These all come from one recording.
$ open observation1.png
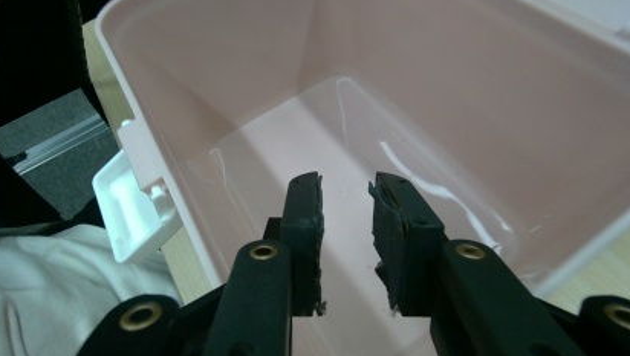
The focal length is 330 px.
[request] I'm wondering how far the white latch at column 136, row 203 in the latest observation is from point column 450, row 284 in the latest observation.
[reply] Approximately 11.9 cm.
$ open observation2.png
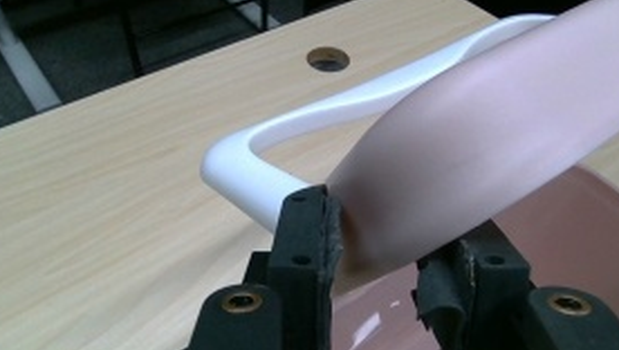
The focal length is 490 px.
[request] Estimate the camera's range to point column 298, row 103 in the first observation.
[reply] That's 29.2 cm.
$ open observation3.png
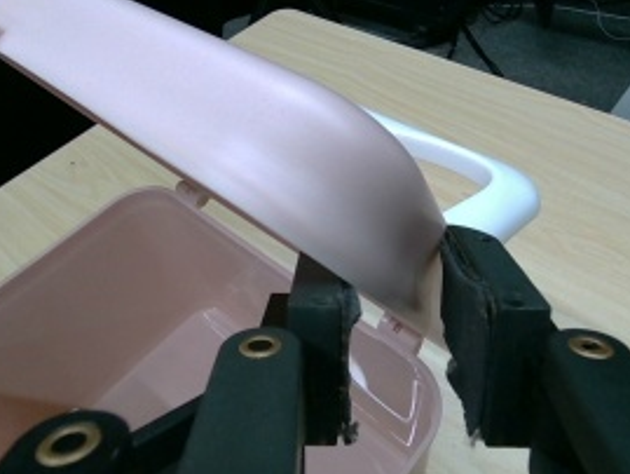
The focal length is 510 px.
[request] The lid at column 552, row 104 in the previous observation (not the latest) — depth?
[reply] That's 8.0 cm.
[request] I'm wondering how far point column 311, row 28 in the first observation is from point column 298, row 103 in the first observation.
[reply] 6.4 cm
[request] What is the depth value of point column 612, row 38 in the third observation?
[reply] Maybe 160.0 cm.
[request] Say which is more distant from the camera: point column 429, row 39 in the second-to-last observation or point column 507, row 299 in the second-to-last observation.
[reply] The farther one is point column 429, row 39 in the second-to-last observation.
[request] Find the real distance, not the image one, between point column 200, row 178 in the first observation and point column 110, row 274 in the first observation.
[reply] Just about 10.1 cm.
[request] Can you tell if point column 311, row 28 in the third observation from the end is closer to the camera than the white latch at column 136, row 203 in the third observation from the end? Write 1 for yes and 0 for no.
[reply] 0
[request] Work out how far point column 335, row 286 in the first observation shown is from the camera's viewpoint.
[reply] I'd estimate 21.0 cm.
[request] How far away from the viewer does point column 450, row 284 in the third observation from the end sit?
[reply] Roughly 6.4 cm from the viewpoint.
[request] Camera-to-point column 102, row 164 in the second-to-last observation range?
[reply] 44.1 cm.
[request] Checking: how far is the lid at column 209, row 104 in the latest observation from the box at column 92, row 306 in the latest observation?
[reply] My estimate is 27.1 cm.
